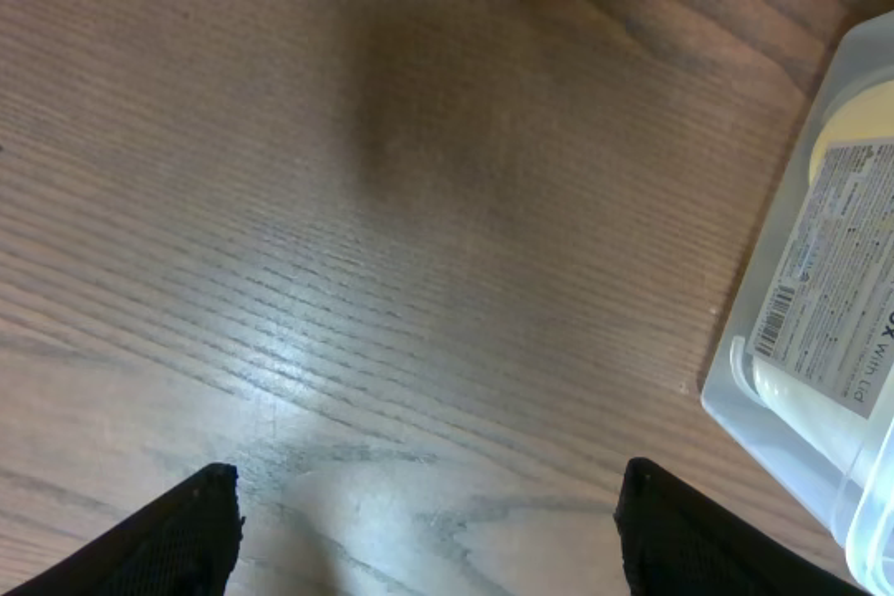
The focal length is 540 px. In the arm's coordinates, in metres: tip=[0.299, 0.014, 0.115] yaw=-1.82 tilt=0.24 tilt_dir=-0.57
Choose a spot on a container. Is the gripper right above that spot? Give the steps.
Container: pixel (889, 48)
Going straight down, the gripper lands at: (393, 315)
Gap right in the image ≈ 0.177 m
Gap up in the image ≈ 0.101 m
Image right, in the arm's axes = (cos(yaw), sin(yaw)) = (cos(-1.82), sin(-1.82)) = (-0.247, -0.969)
Image up, in the arm's axes = (-sin(yaw), cos(yaw)) = (0.969, -0.247)
Move = gap right · image right + gap up · image up = 0.177 · (-0.247, -0.969) + 0.101 · (0.969, -0.247) = (0.054, -0.196) m
Target = tip + move = (0.299, 0.014) + (0.054, -0.196) = (0.353, -0.182) m
Distance to move = √(0.054² + (-0.196)²) = 0.203 m
Lined up (within 0.02 m)? 0.203 ≥ 0.02, so no
